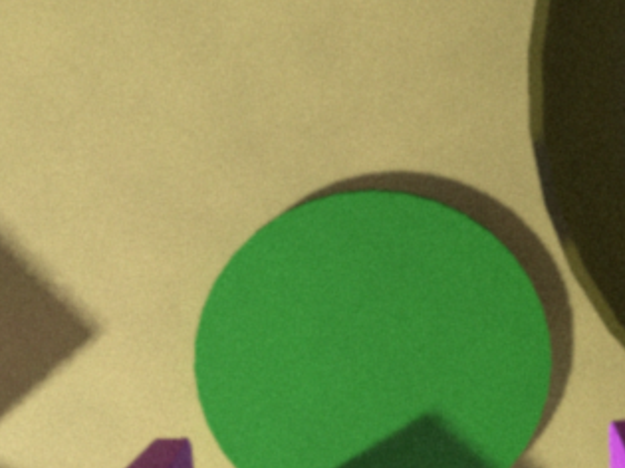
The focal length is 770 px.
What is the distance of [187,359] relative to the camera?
0.22 m

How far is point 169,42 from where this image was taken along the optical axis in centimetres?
20.2

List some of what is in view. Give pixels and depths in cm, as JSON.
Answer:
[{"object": "coaster", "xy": [372, 359], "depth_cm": 21.2}]

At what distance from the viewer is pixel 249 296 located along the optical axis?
212 millimetres

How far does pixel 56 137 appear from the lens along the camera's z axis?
0.695ft
